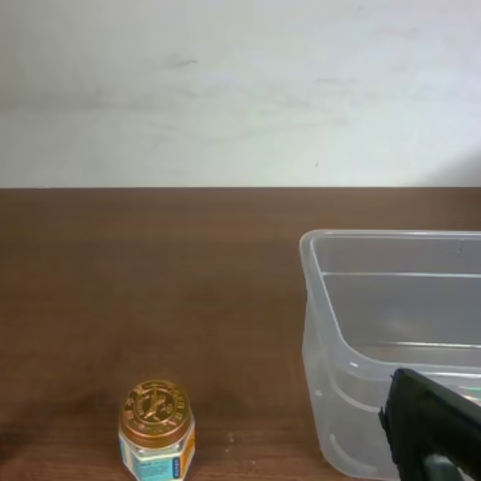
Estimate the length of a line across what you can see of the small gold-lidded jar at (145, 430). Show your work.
Physical span ≈ 4.3 cm
Edge pixels: (118, 430), (194, 430)
Span in the image = 194 - 118 = 76 px
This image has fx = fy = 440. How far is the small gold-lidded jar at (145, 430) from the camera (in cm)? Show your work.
Distance = focal length · physical span / span in the image = 440 · 4.3 / 76 = 24.9 cm
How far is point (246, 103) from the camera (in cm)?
58.4
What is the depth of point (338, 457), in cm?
25.0
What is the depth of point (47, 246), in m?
0.508
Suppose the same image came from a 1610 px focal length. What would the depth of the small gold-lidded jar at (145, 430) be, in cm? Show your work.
Distance = focal length · physical span / span in the image = 1610 · 4.3 / 76 = 91.1 cm
